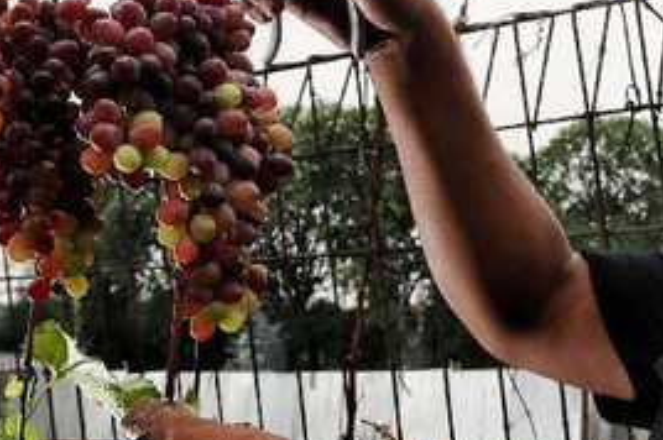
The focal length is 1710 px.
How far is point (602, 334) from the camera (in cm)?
122.1
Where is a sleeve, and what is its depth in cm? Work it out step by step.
Location: (646, 315)
Edge pixels: (622, 423), (661, 250)
Size in pixels = sqrt((661 - 622)^2 + (423 - 250)^2) = 177 px
Actual size ≈ 12.7 cm
Distance from the camera = focal length * actual size / size in pixels = 1710 * 12.7 / 177 = 122.7 cm
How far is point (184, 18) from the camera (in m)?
0.76
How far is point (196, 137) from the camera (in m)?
0.75
